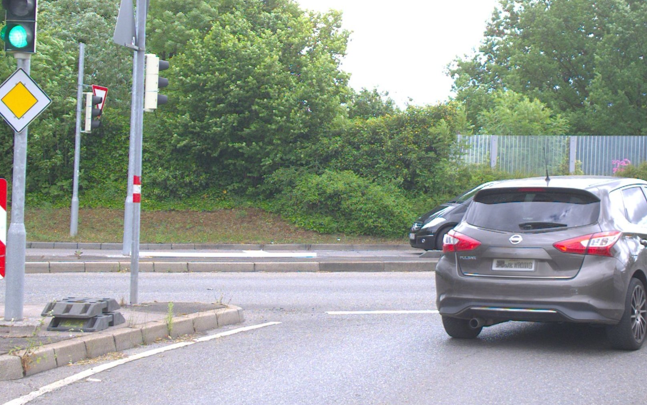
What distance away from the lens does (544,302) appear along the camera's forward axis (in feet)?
37.3

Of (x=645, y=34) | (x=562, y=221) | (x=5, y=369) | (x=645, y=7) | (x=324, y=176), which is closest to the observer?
(x=5, y=369)

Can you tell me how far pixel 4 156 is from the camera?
108 ft

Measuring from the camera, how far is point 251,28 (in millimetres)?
32851

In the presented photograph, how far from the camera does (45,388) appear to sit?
9.62m

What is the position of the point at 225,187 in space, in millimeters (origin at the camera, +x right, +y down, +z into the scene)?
(-2363, -352, 33174)

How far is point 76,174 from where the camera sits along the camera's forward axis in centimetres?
3292

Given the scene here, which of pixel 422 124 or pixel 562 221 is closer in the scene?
pixel 562 221

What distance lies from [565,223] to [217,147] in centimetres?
1993

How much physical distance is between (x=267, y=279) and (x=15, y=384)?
32.3ft

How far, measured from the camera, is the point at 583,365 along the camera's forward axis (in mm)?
11356

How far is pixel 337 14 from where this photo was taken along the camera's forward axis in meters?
34.4

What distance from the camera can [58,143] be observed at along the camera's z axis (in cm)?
3205

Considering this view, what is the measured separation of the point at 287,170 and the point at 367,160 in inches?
78.5

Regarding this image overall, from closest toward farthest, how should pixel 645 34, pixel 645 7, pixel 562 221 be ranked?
1. pixel 562 221
2. pixel 645 34
3. pixel 645 7

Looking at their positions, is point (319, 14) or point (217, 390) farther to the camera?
point (319, 14)

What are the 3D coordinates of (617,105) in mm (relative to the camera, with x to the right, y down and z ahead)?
(11297, -3679, 52984)

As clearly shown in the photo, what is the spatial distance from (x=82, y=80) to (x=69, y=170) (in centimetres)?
216

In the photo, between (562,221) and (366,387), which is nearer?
(366,387)

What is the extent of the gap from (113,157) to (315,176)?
501 cm

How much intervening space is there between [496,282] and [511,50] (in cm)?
5862

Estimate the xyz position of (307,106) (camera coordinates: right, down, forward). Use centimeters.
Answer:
(-38, -224, 3227)

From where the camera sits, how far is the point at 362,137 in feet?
108
